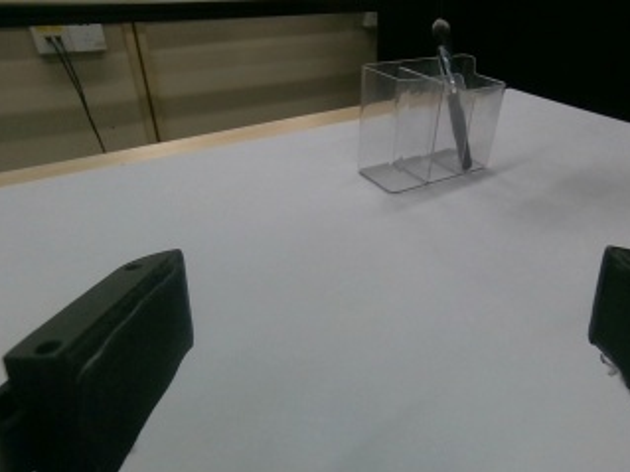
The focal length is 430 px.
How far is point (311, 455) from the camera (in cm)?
18.4
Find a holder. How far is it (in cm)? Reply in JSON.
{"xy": [413, 155], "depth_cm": 37.3}
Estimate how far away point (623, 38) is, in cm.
80.9
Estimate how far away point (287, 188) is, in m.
0.386
